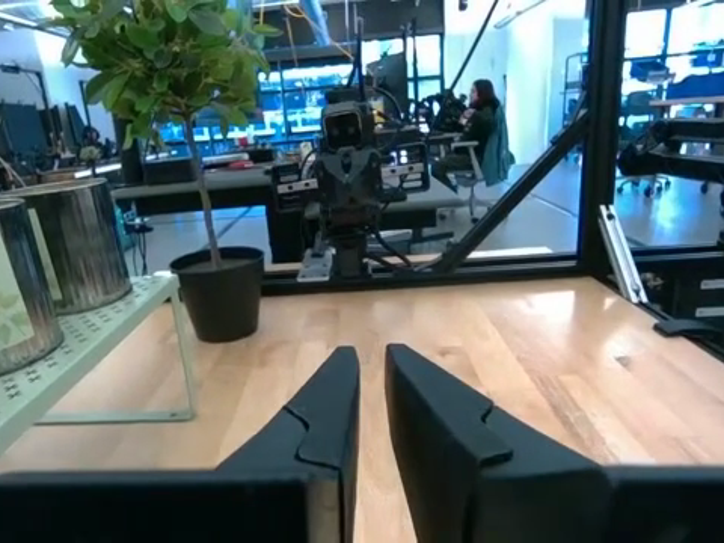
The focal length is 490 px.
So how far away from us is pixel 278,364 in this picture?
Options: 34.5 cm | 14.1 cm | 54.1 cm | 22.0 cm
54.1 cm
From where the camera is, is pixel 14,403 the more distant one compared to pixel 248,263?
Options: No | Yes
No
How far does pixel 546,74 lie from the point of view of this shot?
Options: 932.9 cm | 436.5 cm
436.5 cm
